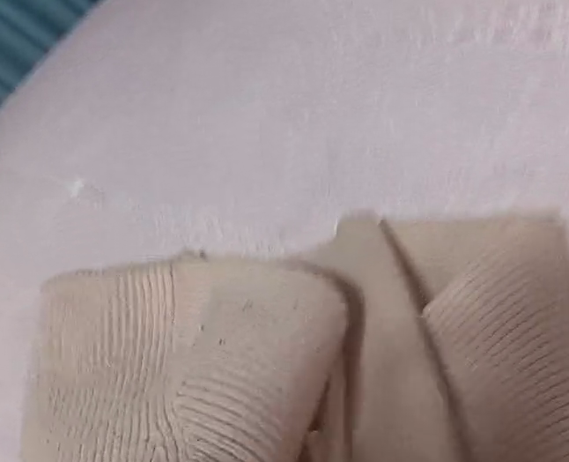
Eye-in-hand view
Question: What's the camera's distance to the point at [129, 32] (centimetres)?
Answer: 92

Question: Judge whether the point at [481, 27] lies more than 50 centimeters away from the camera. Answer yes or no.
Answer: no

Question: Pick the nearer of the point at [518, 403] and the point at [32, 30].
Answer: point at [518, 403]

